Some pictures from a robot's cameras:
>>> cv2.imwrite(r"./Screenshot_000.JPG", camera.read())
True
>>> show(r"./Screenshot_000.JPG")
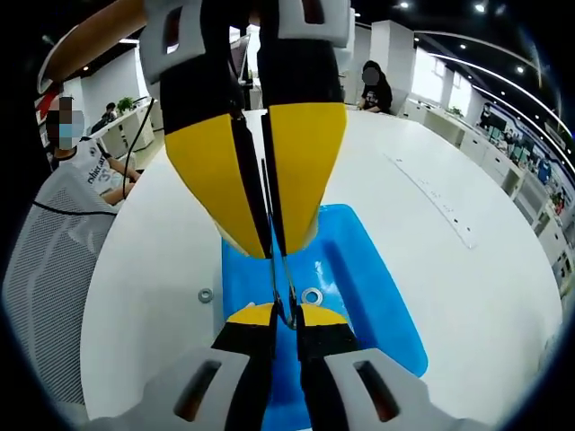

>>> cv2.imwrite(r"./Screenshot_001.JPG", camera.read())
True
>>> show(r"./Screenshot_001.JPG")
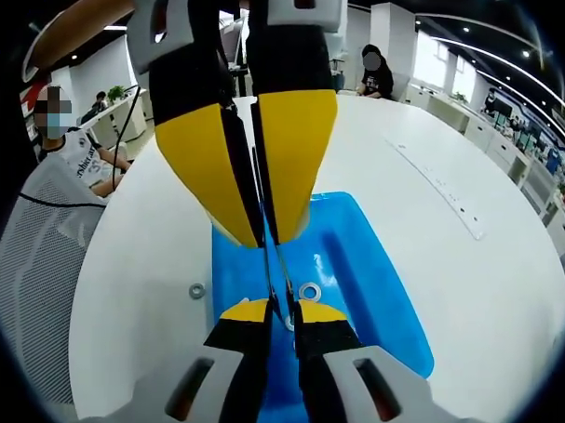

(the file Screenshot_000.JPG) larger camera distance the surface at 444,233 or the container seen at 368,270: The surface at 444,233.
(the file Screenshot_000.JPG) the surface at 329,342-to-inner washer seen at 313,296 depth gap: 3.8 inches.
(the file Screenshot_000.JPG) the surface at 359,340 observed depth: 5.2 inches.
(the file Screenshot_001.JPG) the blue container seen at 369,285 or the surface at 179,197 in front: The blue container seen at 369,285.
